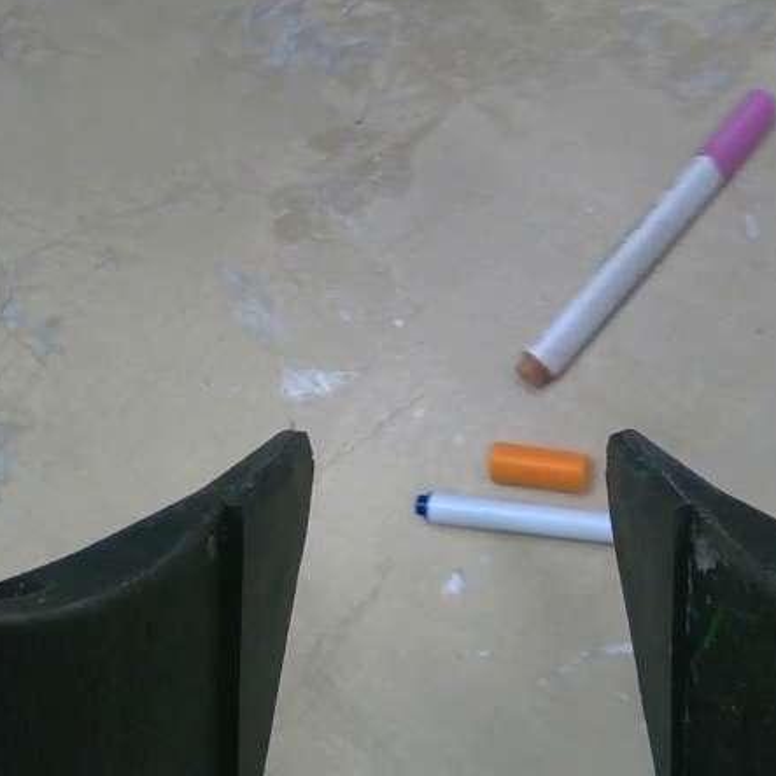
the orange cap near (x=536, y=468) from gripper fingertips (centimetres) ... 9.2
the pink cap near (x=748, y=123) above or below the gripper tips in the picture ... above
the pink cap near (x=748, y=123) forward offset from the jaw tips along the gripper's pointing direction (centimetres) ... 13.6
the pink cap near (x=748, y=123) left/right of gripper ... right
